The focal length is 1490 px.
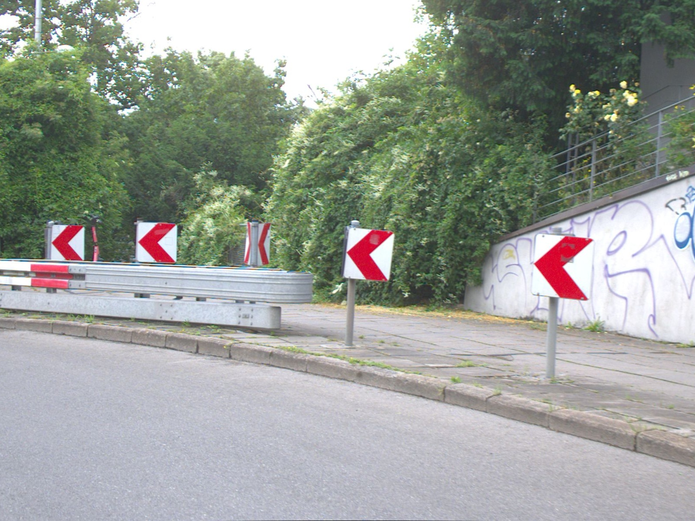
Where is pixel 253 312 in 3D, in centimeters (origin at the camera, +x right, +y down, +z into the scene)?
(-102, 57, 1630)

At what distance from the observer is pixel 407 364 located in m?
14.1

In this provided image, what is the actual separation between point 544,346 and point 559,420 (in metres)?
5.50

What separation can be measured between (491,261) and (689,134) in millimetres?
4747

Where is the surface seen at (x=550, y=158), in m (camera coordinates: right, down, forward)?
(2.70, -1.35, 19.87)

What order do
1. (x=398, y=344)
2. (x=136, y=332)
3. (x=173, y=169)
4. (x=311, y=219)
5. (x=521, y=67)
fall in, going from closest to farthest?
(x=398, y=344) → (x=136, y=332) → (x=521, y=67) → (x=311, y=219) → (x=173, y=169)

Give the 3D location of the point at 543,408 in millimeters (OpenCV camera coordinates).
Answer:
(1520, 1141, 11566)

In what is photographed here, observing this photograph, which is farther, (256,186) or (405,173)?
(256,186)

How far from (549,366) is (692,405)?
111 inches

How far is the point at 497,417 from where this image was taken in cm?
1093

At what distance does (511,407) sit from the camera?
11.6 m

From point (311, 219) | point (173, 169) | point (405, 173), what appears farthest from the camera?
point (173, 169)

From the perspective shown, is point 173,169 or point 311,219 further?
point 173,169

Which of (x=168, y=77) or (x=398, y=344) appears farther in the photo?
(x=168, y=77)

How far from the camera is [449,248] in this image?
2082 cm

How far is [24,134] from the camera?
33.5 m

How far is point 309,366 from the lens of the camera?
1401cm

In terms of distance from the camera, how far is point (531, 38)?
1887cm

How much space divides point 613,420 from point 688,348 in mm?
5977

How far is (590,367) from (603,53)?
7.51 m

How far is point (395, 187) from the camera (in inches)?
848

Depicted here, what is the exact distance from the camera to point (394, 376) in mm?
12653

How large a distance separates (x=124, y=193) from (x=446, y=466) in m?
26.7
